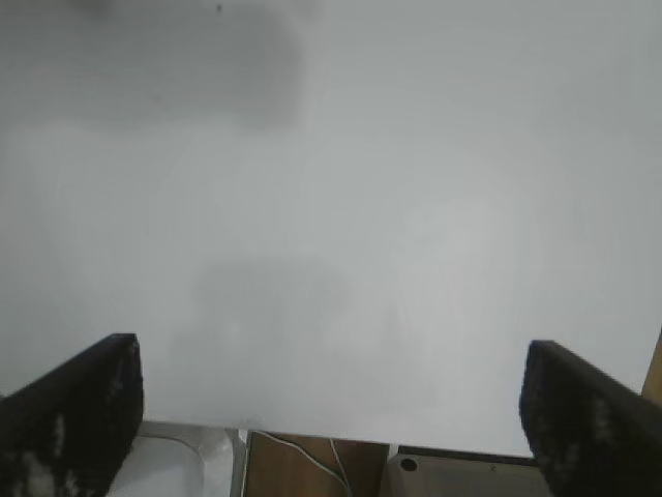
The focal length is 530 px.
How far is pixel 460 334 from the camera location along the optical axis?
0.309m

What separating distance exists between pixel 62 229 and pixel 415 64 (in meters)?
0.217

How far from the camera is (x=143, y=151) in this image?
0.966 ft

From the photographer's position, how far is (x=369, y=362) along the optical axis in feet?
1.013

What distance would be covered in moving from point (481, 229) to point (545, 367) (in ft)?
0.650

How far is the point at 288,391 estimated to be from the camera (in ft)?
1.014

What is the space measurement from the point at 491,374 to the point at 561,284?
0.214ft

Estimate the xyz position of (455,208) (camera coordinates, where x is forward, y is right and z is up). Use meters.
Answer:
(0.302, 0.069, 0.016)

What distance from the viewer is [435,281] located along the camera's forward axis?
30.4cm

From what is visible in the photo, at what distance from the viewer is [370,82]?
0.296m

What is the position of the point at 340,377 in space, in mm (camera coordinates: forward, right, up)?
(309, 4, -82)

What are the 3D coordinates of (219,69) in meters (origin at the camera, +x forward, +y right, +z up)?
(0.293, -0.063, 0.092)

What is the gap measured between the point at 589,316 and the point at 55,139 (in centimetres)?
31.6

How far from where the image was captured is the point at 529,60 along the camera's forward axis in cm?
29.7

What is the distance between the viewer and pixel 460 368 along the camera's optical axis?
0.310m

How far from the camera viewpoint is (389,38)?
0.294 meters

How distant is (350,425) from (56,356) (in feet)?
0.565

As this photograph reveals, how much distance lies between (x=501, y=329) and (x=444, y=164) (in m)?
0.101
